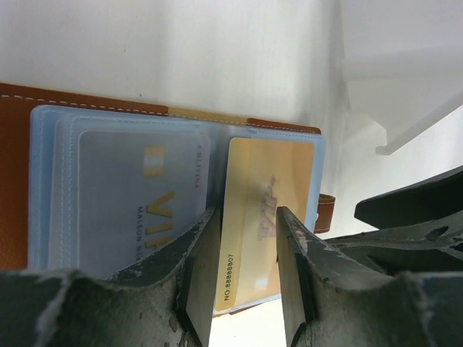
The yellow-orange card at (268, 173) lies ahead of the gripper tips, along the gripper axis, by 1.7 centimetres.
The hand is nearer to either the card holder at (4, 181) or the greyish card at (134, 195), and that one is the greyish card.
